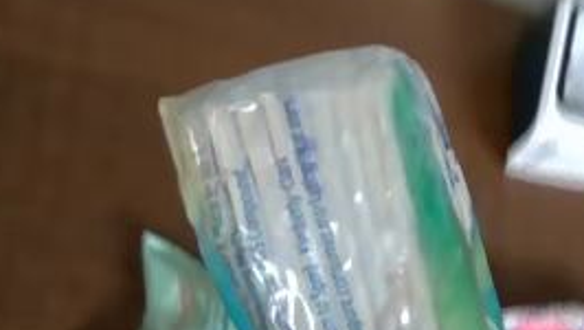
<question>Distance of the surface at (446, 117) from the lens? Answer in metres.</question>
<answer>0.519</answer>
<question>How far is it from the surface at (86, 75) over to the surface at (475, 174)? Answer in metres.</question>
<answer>0.267</answer>
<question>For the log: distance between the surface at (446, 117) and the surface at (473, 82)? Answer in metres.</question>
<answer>0.039</answer>
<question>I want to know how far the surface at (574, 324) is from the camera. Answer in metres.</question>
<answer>0.432</answer>
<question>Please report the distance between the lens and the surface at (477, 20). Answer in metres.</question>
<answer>0.550</answer>
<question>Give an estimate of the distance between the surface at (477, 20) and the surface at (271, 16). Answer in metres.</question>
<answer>0.163</answer>
